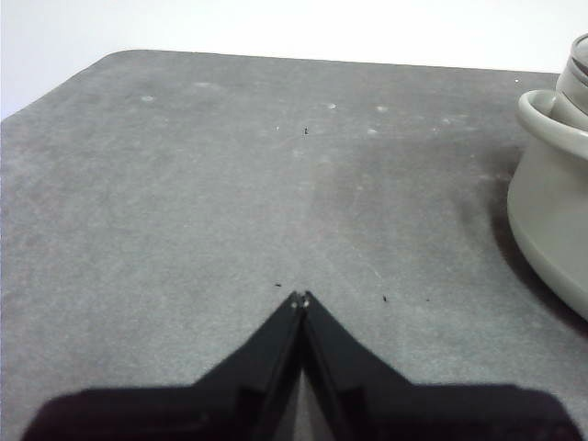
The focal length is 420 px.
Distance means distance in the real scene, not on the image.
The estimated distance from the spot at pixel <218, 180> to the spot at pixel <90, 359> is 19.4 centimetres.
Between the spot at pixel <283, 337> and the spot at pixel <519, 283>, the one closer to the camera is the spot at pixel <283, 337>.
Looking through the camera, the spot at pixel <218, 180> is about 38.5 centimetres away.
The camera is separated from the spot at pixel <461, 236> by 33.1 centimetres.
The spot at pixel <167, 163> has a depth from the camera of 40.5 centimetres.
The spot at pixel <341, 204> has a depth from the camera of 36.1 centimetres.
From where the picture was taken, the spot at pixel <90, 359> is about 23.4 centimetres away.
The actual distance between the spot at pixel <341, 204> and the spot at pixel <461, 236> is close to 10.0 centimetres.
